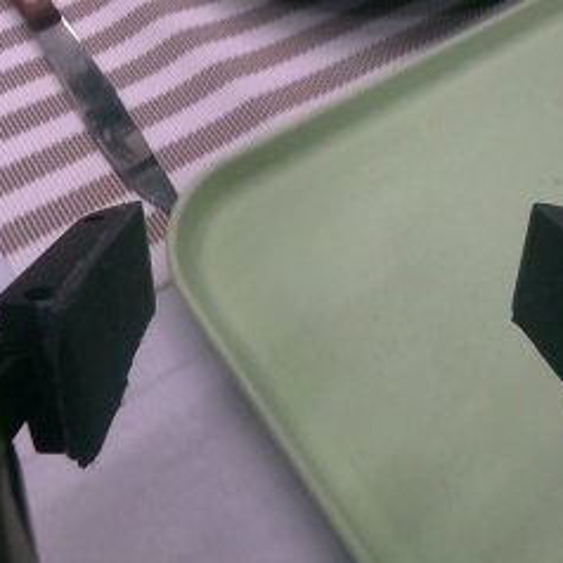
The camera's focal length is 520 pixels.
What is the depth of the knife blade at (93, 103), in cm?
18.6
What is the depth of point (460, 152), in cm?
17.1
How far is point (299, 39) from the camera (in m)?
0.203
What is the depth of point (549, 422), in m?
0.133
